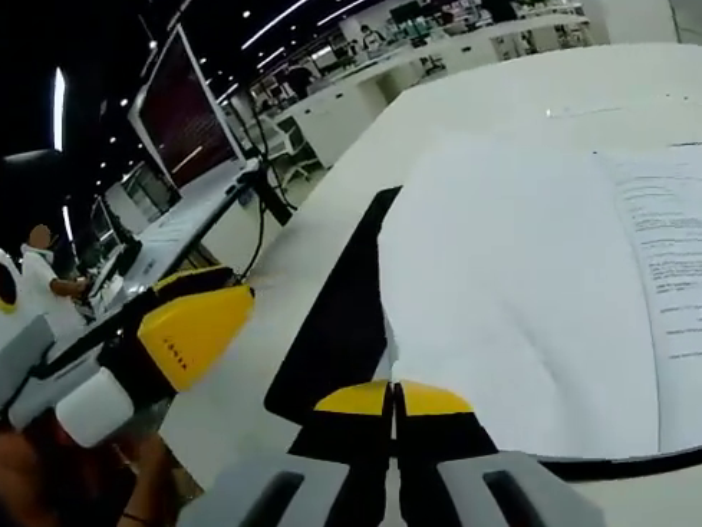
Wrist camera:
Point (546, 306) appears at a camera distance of 169 millimeters.
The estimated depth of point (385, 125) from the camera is 690 millimeters.
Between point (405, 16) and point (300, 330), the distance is 5855 millimeters.
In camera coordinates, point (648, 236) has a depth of 141 millimeters.
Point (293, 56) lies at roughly 4906 millimeters from the camera.
